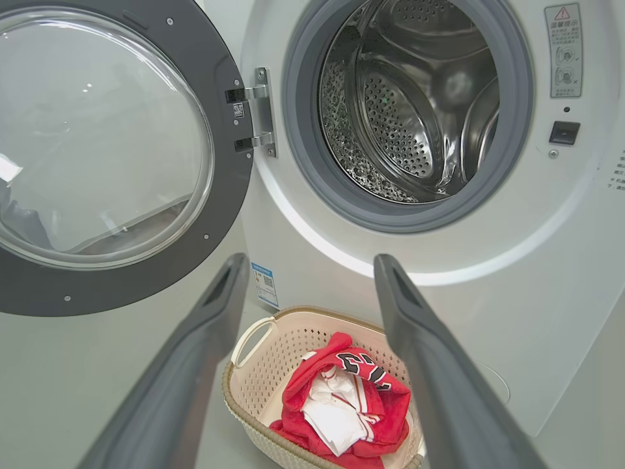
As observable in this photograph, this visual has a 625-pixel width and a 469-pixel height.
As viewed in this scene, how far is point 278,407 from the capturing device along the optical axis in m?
0.515

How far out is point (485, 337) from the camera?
1.417 feet

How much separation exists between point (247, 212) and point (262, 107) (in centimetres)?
20.5

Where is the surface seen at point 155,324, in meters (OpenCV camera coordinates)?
(-0.382, 0.218, 0.741)

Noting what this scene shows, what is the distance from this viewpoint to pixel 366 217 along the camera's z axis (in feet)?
1.580

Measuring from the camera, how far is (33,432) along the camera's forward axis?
501mm

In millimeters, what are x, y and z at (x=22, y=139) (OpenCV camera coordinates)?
(-294, -97, 309)

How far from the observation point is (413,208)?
0.455 metres

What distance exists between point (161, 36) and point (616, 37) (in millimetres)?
443

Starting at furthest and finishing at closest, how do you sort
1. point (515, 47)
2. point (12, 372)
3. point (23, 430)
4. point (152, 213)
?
1. point (12, 372)
2. point (23, 430)
3. point (152, 213)
4. point (515, 47)

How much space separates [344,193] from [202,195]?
214 mm

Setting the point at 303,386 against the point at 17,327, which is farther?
the point at 17,327

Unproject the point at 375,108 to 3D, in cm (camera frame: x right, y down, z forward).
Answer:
(13.5, -27.0, 71.7)

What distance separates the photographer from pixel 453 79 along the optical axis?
0.702m

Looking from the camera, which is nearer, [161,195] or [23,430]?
[161,195]

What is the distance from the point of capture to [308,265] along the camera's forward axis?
0.579 m

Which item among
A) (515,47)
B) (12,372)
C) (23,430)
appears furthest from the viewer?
(12,372)

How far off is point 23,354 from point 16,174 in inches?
23.94

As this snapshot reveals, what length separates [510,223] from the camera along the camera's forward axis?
0.375m

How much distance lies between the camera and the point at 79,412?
536mm

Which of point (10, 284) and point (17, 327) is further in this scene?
point (17, 327)

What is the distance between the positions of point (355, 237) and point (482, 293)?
19.2cm

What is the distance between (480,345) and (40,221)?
0.567 metres
